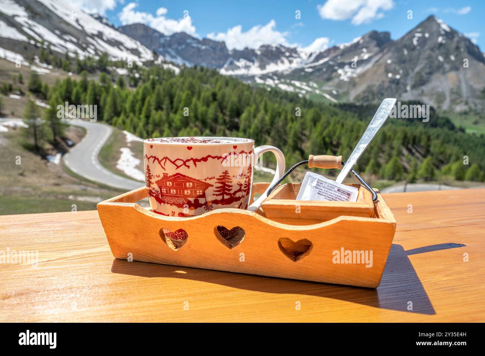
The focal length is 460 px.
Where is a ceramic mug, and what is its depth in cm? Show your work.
Pixel: (203, 174)
Edges: (145, 178), (284, 168)
Apparent size = √((284 − 145)² + (178 − 168)²) = 139 px
Real size ≈ 11.8 cm
Distance from the camera = focal length × real size / apparent size = 460 × 11.8 / 139 = 39.1 cm
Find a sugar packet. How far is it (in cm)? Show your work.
Pixel: (325, 189)
Edges: (300, 186), (357, 194)
Apparent size = √((357 − 300)² + (194 − 186)²) = 58 px
Real size ≈ 5.2 cm
Distance from the camera = focal length × real size / apparent size = 460 × 5.2 / 58 = 41.2 cm
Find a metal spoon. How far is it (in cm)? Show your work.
Pixel: (367, 136)
Edges: (337, 182), (392, 99)
Apparent size = √((392 − 337)² + (182 − 99)²) = 100 px
Real size ≈ 8.8 cm
Distance from the camera = focal length × real size / apparent size = 460 × 8.8 / 100 = 40.5 cm
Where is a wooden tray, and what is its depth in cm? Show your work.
Pixel: (250, 241)
Edges: (105, 229), (388, 251)
Apparent size = √((388 − 105)² + (251 − 229)²) = 284 px
Real size ≈ 23.4 cm
Distance from the camera = focal length × real size / apparent size = 460 × 23.4 / 284 = 37.9 cm
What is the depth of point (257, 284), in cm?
37.2
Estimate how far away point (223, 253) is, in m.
0.389
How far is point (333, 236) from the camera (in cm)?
35.2
